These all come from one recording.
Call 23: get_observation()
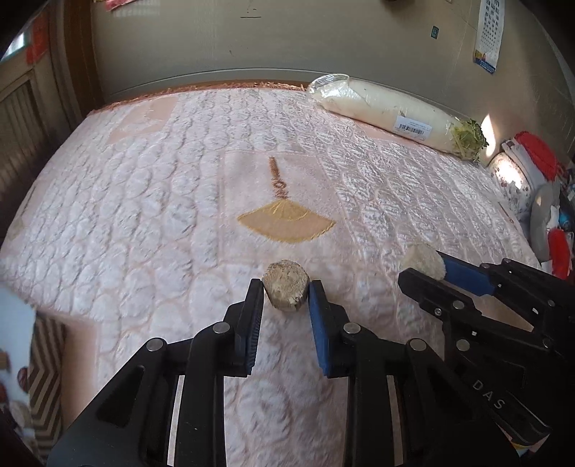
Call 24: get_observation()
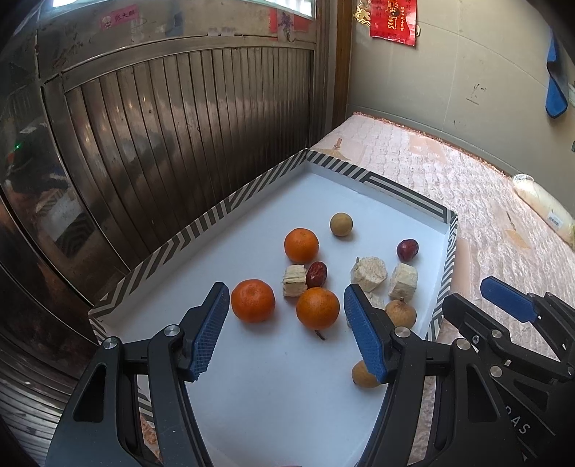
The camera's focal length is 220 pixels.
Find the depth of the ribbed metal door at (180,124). 256 millimetres.
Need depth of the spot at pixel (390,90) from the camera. 625 millimetres.
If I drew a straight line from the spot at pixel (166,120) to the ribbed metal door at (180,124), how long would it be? 24 millimetres.
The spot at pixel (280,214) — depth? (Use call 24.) 258 millimetres.
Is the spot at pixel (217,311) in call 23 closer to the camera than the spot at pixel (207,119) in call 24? Yes.
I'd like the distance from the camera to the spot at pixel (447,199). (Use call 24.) 298 millimetres.
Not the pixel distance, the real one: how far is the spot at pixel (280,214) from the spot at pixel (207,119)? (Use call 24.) 195 millimetres.
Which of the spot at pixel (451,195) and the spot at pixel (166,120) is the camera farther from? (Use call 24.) The spot at pixel (451,195).
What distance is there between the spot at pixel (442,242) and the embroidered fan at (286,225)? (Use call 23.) 160 millimetres.
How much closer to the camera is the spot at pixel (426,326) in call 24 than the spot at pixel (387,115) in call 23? 110 millimetres.
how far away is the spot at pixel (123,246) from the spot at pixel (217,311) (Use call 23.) 99 millimetres.
